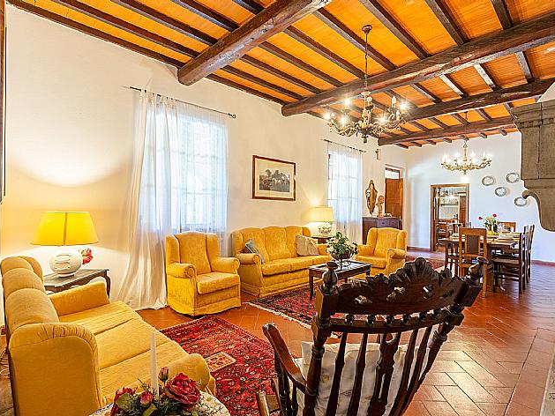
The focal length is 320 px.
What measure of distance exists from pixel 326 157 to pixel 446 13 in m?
3.99

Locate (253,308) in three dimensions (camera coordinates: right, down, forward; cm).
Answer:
(-31, 129, 415)

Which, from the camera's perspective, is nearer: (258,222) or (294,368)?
(294,368)

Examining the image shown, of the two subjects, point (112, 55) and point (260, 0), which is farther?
point (112, 55)

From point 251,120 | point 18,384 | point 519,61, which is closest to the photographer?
point 18,384

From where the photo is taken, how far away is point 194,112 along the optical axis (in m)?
4.70

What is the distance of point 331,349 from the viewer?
1364 mm

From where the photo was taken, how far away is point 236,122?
532cm

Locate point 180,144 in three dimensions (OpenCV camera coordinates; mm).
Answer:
(-1357, -883, 4517)

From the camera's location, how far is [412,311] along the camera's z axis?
1.11m

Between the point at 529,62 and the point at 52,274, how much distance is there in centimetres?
649

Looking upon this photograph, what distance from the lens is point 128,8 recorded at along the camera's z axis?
10.4 feet

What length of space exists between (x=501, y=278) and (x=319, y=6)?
5.17 metres

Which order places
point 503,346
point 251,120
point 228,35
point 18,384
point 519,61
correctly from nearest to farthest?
point 18,384 → point 503,346 → point 228,35 → point 519,61 → point 251,120

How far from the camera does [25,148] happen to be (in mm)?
3318

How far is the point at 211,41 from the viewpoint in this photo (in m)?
3.86

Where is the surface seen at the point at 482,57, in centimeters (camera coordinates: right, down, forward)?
(239, -176, 372)

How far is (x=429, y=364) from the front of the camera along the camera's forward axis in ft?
4.48

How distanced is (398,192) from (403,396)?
366 inches

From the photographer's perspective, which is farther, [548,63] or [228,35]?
[548,63]

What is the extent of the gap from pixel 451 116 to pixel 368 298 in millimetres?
7350

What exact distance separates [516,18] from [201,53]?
3560mm

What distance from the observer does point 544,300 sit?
4.61m
